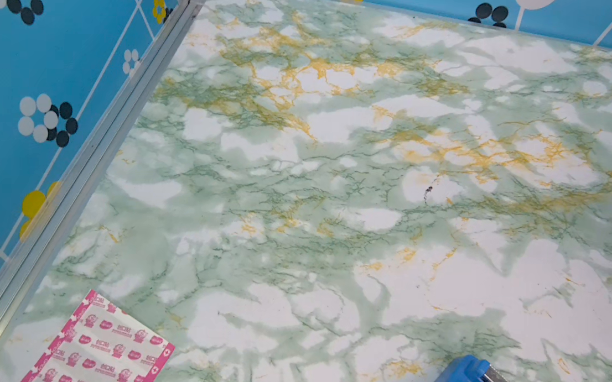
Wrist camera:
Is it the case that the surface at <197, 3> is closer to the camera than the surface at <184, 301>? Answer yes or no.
No
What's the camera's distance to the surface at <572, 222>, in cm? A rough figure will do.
About 35 centimeters from the camera.
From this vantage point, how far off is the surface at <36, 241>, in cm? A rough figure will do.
36 centimeters or so.
